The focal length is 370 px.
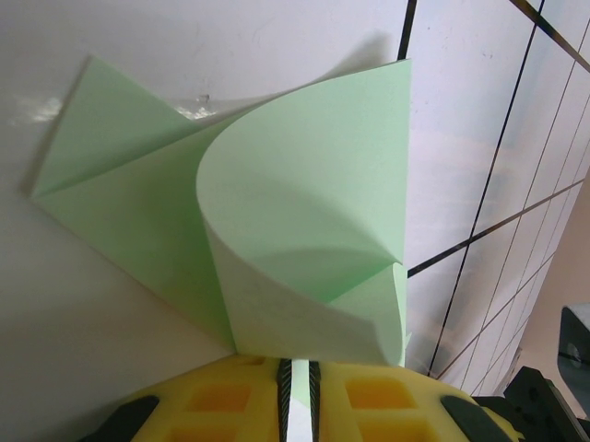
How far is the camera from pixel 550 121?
226 millimetres

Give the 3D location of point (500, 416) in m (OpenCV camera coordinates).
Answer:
(0.099, 0.093, 0.173)

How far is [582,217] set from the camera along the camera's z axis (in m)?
0.507

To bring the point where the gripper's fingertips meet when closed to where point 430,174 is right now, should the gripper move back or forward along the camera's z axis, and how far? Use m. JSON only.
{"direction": "forward", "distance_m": 0.031}

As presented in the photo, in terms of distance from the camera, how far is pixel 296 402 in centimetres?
10.9

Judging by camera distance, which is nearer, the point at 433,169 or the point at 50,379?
the point at 50,379

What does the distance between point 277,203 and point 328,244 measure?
0.77 inches

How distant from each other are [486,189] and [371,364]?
0.452 ft

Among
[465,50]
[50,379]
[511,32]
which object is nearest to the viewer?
[50,379]

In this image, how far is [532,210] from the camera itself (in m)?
0.276

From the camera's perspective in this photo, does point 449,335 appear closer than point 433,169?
No

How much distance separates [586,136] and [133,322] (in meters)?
0.444

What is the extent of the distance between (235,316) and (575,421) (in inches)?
7.58

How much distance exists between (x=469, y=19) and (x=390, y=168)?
0.179 feet

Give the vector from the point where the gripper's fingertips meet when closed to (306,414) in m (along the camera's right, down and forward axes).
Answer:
(0.003, 0.027, 0.022)

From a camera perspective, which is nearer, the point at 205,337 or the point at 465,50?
the point at 205,337

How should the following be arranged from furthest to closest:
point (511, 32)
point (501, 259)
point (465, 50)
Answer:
point (501, 259) > point (511, 32) > point (465, 50)

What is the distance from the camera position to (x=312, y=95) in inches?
2.81

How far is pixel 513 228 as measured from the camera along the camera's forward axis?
0.249 metres

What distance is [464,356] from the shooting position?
0.273 metres

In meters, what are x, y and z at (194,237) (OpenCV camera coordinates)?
(-0.018, 0.002, 0.065)

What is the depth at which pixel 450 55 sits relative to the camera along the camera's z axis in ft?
0.352

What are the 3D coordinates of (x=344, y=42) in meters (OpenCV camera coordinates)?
(0.010, -0.037, 0.074)

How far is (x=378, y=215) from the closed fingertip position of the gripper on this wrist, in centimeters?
4.3

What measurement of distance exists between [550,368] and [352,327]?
27.47 inches

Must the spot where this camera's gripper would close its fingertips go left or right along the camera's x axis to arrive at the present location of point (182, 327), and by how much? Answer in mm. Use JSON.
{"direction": "left", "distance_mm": 22}

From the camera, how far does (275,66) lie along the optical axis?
0.064 metres
